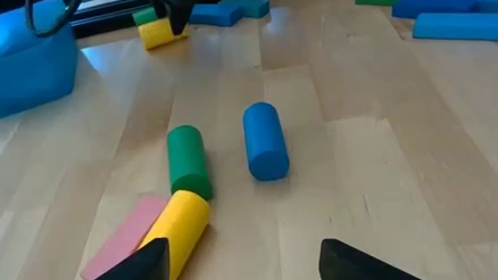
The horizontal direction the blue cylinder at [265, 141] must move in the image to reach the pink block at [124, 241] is left.
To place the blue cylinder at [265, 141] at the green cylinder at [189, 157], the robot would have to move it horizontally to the left in the image.
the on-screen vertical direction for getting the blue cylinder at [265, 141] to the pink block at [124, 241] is down
